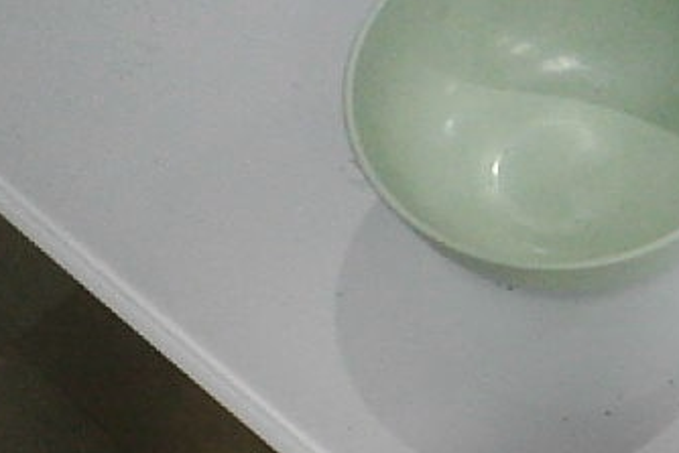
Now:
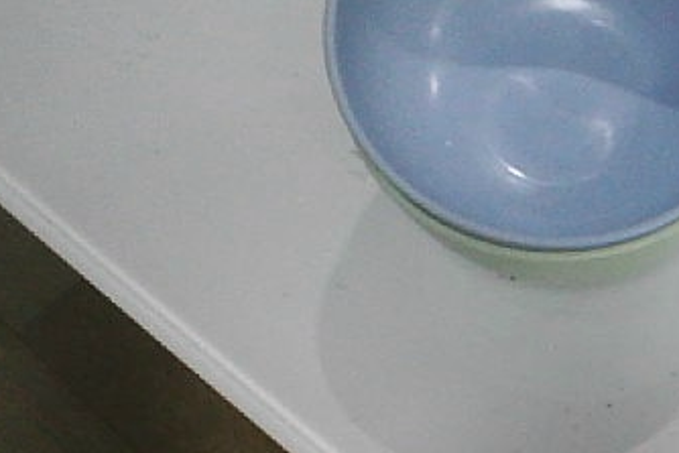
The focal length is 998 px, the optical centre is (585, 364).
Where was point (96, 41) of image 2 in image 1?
[96, 51]
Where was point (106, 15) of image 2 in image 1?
[106, 25]
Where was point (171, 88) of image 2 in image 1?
[171, 98]
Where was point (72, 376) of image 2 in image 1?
[70, 384]
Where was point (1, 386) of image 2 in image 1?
out of view
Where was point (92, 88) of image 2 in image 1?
[92, 98]
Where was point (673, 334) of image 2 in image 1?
[671, 342]
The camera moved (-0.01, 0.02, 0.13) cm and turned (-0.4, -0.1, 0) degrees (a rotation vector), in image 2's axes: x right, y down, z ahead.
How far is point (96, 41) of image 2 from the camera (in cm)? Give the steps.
Match in image 1: (96, 51)
Lens distortion: small
With the camera's turn undone = (96, 51) rotated by (0.4, 0.1, 0) degrees = (97, 44)
Disparity in y = 44 - 41 = 3 px, too small to triangulate
Estimated depth: about 39.0 cm
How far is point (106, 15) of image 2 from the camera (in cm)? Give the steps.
Match in image 1: (106, 25)
Lens distortion: small
With the camera's turn undone = (106, 25) rotated by (0.4, 0.1, 0) degrees = (107, 17)
Disparity in y = 17 - 15 = 2 px, too small to triangulate
Estimated depth: about 39.5 cm
